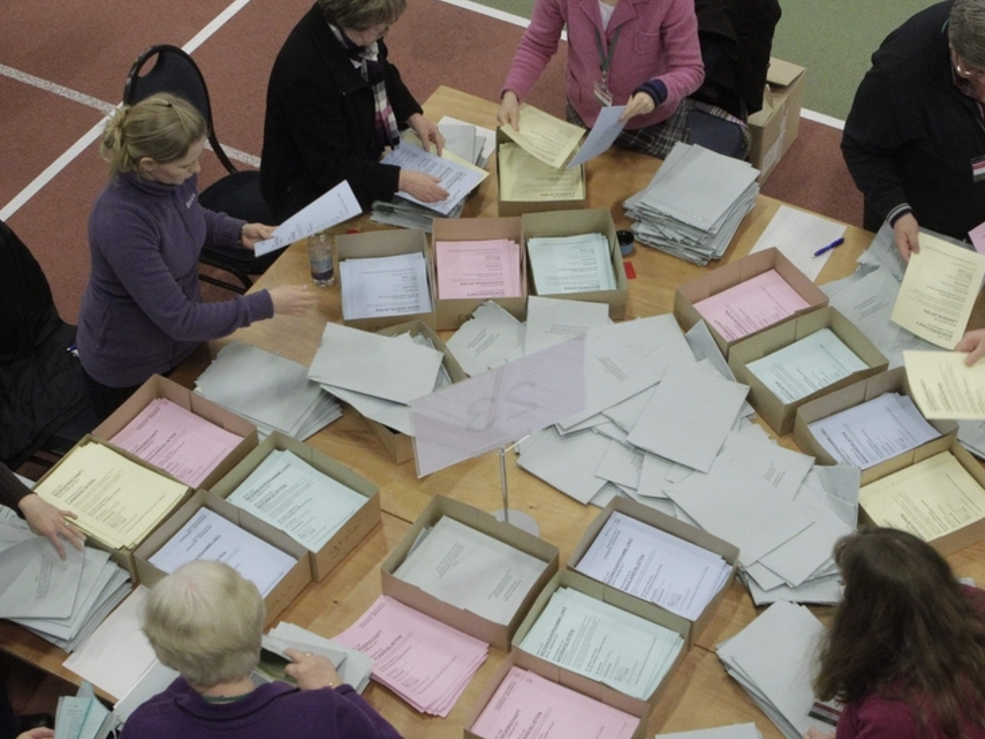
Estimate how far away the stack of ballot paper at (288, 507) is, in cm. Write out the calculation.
Edges: (252, 472), (342, 526)
Physical size ≈ 29.9 cm
Apparent size = √((342 - 252)² + (526 - 472)²) = 105 px
Focal length ≈ 1330 px
Depth = focal length · physical size / apparent size = 1330 · 29.9 / 105 = 378.7 cm
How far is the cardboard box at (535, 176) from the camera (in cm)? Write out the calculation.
Edges: (497, 177), (586, 177)
Physical size ≈ 30.2 cm
Apparent size = 586 - 497 = 89 px
Depth = focal length · physical size / apparent size = 1330 · 30.2 / 89 = 451.3 cm
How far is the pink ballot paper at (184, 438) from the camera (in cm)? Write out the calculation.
Edges: (109, 442), (243, 438)
Physical size ≈ 39.6 cm
Apparent size = √((243 - 109)² + (442 - 438)²) = 134 px
Depth = focal length · physical size / apparent size = 1330 · 39.6 / 134 = 393.0 cm
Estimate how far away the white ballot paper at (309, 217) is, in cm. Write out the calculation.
Edges: (253, 248), (355, 196)
Physical size ≈ 35.1 cm
Apparent size = √((355 - 253)² + (248 - 196)²) = 114 px
Depth = focal length · physical size / apparent size = 1330 · 35.1 / 114 = 409.5 cm
